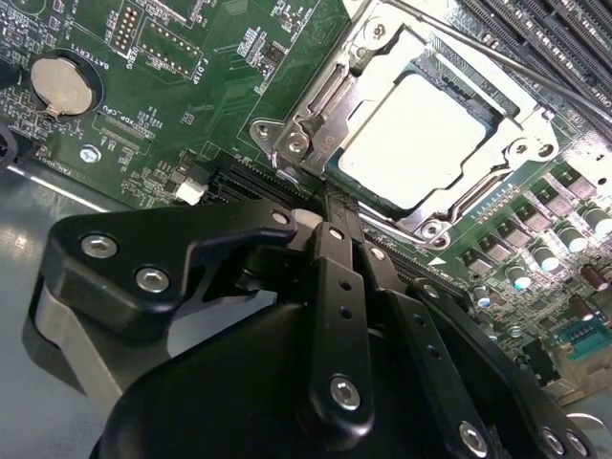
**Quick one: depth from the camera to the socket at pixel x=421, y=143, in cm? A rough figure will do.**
approximately 14 cm

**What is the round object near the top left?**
It is a coin cell battery in a black holder.

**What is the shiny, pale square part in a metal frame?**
A computer processor (CPU)

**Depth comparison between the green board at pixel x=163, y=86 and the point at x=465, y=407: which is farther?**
the green board at pixel x=163, y=86

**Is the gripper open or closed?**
The gripper looks closed, or nearly so, with its fingertips close together.

